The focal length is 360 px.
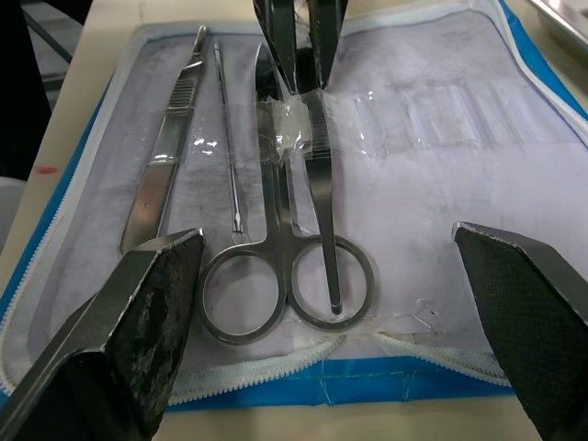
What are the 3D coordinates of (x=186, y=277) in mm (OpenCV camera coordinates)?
(-25, 14, 84)

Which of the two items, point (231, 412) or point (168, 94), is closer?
point (231, 412)

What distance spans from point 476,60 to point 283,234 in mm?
114

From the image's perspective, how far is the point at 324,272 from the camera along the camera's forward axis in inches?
3.74

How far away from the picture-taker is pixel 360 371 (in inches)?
3.19

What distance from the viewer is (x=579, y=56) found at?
0.146 m

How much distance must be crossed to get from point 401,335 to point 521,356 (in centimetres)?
2.4

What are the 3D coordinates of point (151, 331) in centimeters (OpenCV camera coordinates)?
(-2.6, 2.1, 6.5)

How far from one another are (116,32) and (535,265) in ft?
0.715

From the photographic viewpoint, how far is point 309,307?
90mm

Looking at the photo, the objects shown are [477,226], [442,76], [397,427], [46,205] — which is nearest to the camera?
[397,427]

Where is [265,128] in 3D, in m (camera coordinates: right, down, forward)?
(-0.010, -0.032, 0.126)

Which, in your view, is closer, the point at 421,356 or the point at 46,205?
the point at 421,356

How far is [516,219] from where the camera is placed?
10.1cm

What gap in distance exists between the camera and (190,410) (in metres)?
0.078

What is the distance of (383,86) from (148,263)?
0.112m

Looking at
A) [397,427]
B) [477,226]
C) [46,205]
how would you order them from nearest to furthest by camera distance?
[397,427] → [477,226] → [46,205]

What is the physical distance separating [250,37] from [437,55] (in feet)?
0.268

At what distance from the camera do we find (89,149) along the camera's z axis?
121 mm

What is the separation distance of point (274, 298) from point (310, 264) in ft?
0.044

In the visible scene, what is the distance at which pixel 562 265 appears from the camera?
67 millimetres

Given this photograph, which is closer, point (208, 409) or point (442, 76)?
point (208, 409)

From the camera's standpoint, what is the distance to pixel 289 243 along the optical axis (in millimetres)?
100
